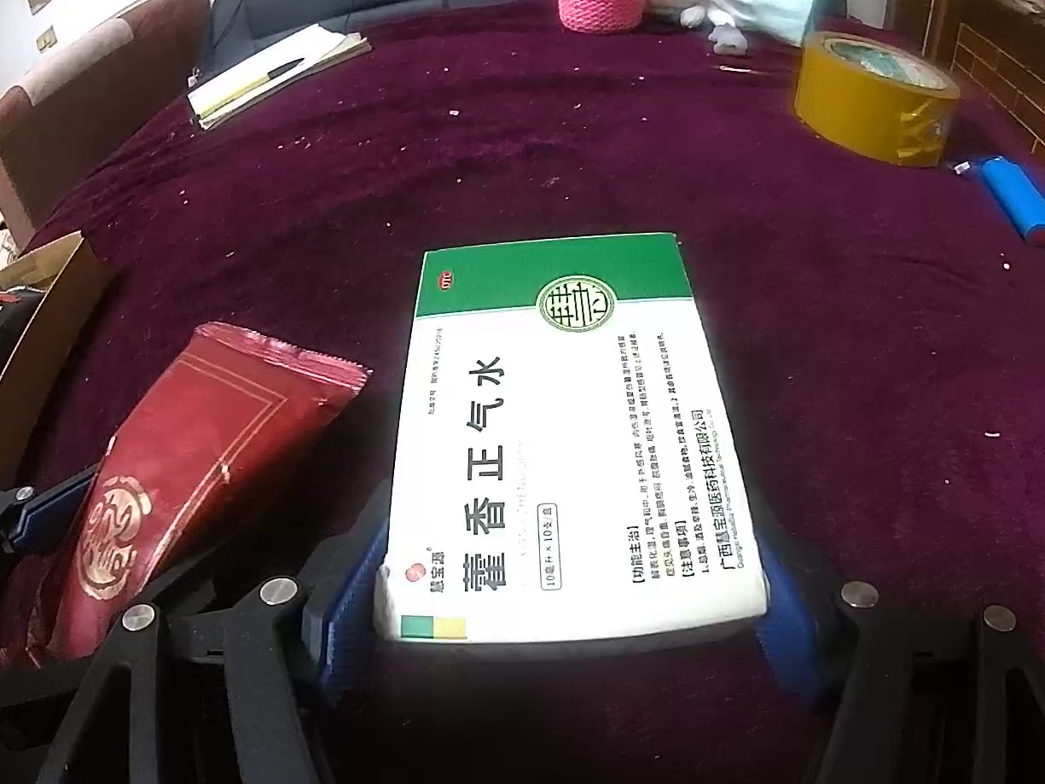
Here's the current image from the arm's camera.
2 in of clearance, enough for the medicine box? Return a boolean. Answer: False
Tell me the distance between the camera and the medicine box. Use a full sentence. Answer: The distance between the lens and the medicine box is 4.0 in.
